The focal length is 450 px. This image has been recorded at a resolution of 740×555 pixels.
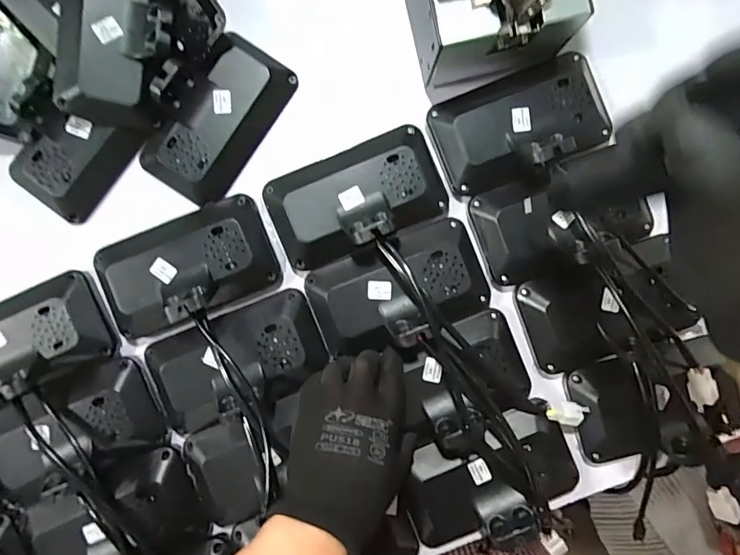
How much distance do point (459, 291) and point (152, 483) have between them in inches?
12.91

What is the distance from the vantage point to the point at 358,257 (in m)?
0.416

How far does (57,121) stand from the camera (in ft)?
1.307

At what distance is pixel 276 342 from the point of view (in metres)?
0.403

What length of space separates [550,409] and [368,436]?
182mm

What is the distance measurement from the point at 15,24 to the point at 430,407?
1.705ft

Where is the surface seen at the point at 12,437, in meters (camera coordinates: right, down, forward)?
(-0.339, 0.152, 0.415)

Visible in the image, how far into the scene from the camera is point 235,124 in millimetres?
414

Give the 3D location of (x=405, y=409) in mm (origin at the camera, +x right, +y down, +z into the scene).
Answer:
(32, 118, 400)

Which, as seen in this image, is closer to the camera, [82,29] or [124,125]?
[82,29]

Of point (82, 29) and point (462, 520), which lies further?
point (462, 520)

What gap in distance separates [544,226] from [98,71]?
1.370ft

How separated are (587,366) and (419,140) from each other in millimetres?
261

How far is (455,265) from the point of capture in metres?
0.407

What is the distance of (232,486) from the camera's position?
409 mm

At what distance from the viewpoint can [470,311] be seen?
16.63 inches

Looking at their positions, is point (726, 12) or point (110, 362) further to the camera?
point (726, 12)

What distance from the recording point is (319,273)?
0.418 m

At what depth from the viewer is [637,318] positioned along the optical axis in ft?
1.275

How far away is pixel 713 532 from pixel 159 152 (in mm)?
980

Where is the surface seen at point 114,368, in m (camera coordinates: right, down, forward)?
(-0.237, 0.084, 0.407)
